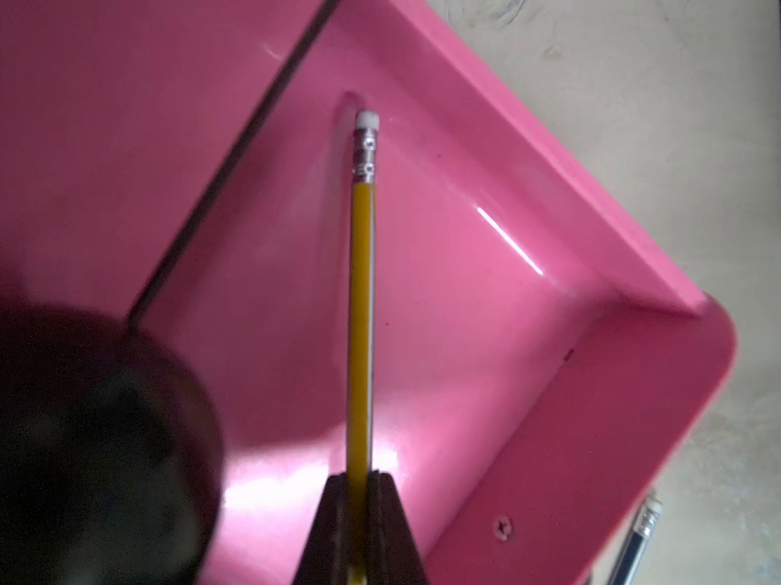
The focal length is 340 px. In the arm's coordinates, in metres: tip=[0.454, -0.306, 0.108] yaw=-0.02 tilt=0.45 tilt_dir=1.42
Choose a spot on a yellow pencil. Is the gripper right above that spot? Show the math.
Yellow pencil: at (365, 128)
Where the gripper would land: (366, 493)
Gap right in the picture ≈ 0.000 m
Gap up in the picture ≈ 0.093 m
Picture right, in the arm's axes = (cos(yaw), sin(yaw)) = (cos(-0.02), sin(-0.02)) = (1.000, -0.020)
Picture up, in the arm's axes = (-sin(yaw), cos(yaw)) = (0.020, 1.000)
Move = gap right × picture right + gap up × picture up = 0.000 × (1.000, -0.020) + 0.093 × (0.020, 1.000) = (0.002, 0.093) m
Goal = tip + move = (0.454, -0.306) + (0.002, 0.093) = (0.456, -0.213) m
Distance to move = √(0.002² + 0.093²) = 0.093 m
Lined up (within 0.02 m)? 0.093 ≥ 0.02, so no
